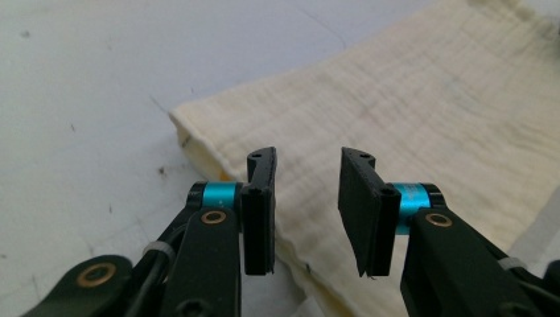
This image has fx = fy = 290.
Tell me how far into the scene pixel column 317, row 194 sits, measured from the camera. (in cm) 12.2 centimeters
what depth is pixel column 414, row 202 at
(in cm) 7.5 centimeters
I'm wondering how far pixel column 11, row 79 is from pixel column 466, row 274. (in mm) 234 millimeters
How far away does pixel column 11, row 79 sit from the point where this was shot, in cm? 16.8 centimeters
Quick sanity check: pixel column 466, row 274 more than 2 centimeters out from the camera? yep
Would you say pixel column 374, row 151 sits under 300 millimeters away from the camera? yep
